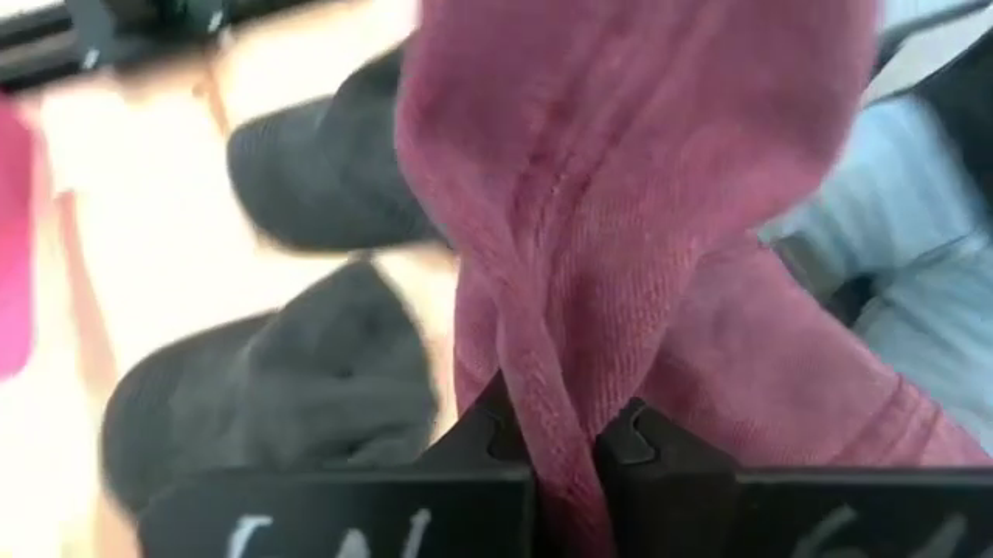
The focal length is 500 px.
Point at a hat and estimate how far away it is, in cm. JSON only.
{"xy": [290, 389], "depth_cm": 29.3}
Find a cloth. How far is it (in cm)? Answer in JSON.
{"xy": [608, 141], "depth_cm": 10.9}
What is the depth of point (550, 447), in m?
0.069
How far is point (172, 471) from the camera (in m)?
0.297
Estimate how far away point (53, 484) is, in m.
0.330
